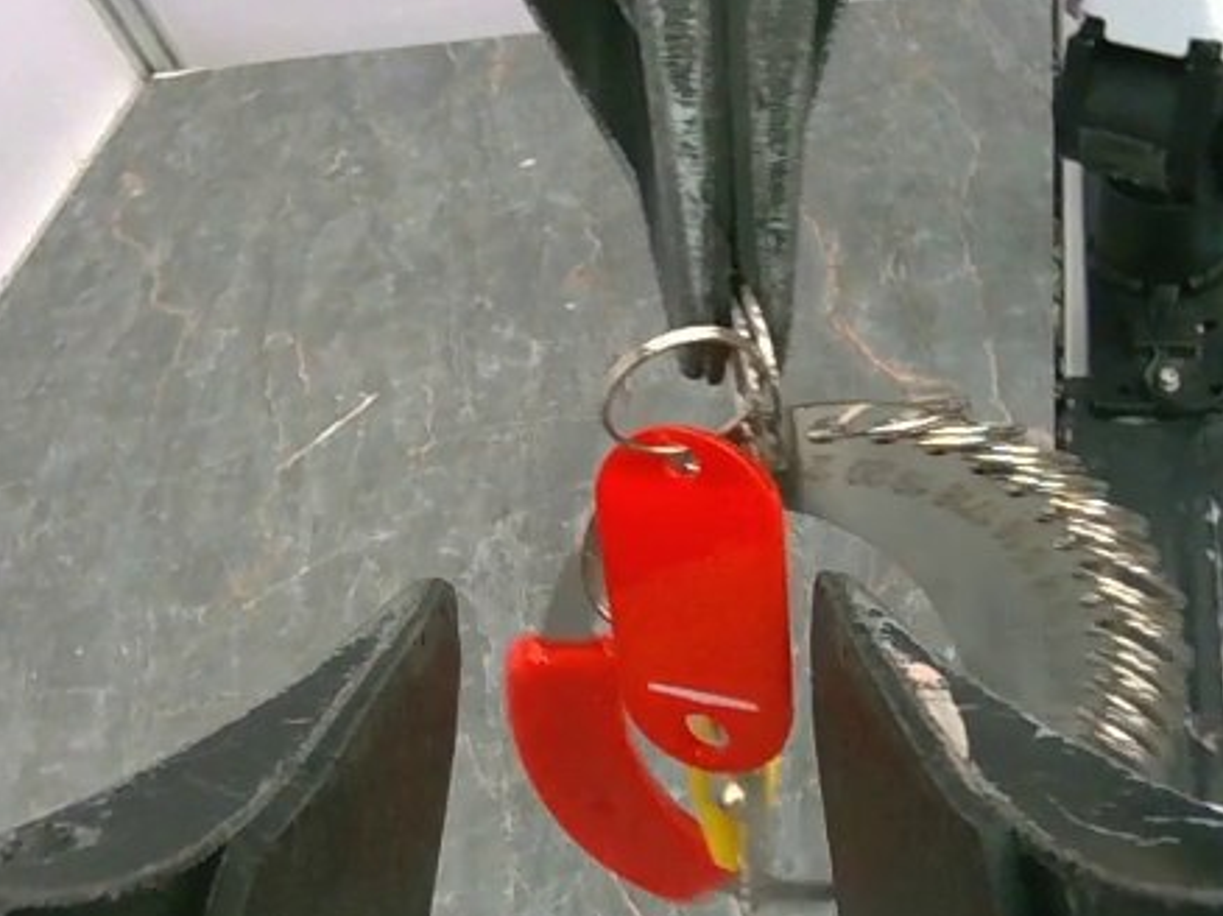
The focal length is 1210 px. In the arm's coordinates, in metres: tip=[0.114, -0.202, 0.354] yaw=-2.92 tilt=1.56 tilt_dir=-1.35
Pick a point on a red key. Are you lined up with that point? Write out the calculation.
Red key: pixel (688, 666)
Where the gripper would land, going straight down: (628, 598)
Gap right in the picture: about 0.007 m
Gap up in the picture: about -0.010 m
Picture right, in the arm's axes = (cos(yaw), sin(yaw)) = (cos(-2.92), sin(-2.92)) = (-0.976, -0.220)
Picture up, in the arm's axes = (-sin(yaw), cos(yaw)) = (0.220, -0.976)
Move = gap right * picture right + gap up * picture up = 0.007 * (-0.976, -0.220) + (-0.010) * (0.220, -0.976) = (-0.009, 0.008) m
Goal = tip + move = (0.114, -0.202) + (-0.009, 0.008) = (0.105, -0.194) m
Distance to move = sqrt((-0.009)^2 + 0.008^2) = 0.012 m
Lined up (within 0.02 m)? 0.012 < 0.02, so yes
